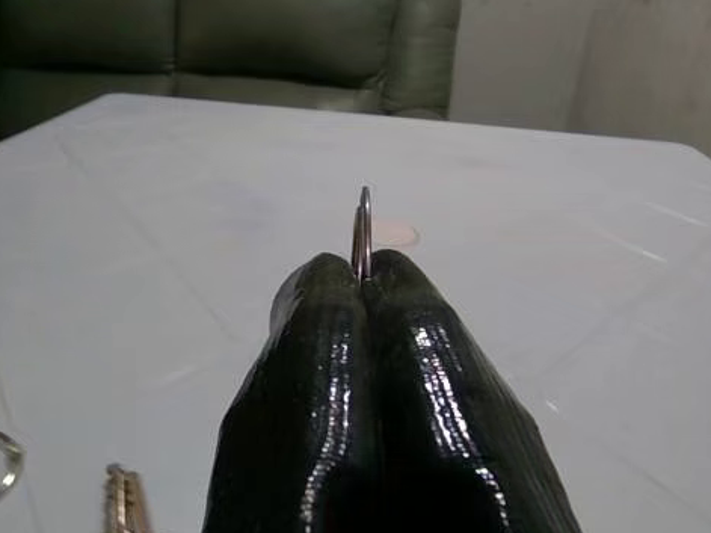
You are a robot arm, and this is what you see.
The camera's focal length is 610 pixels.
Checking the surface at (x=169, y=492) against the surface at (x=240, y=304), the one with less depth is the surface at (x=169, y=492).
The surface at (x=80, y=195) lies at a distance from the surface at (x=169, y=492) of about 32.6 centimeters.
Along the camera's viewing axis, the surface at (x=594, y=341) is 35.7 centimeters out.
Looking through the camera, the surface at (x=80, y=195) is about 47.5 centimeters away.
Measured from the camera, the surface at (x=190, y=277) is 37.4 centimeters away.
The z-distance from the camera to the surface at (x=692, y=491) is 26.1 centimeters.
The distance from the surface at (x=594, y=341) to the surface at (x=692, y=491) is 10.7 centimeters.
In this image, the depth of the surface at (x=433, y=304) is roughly 7.6 centimeters.
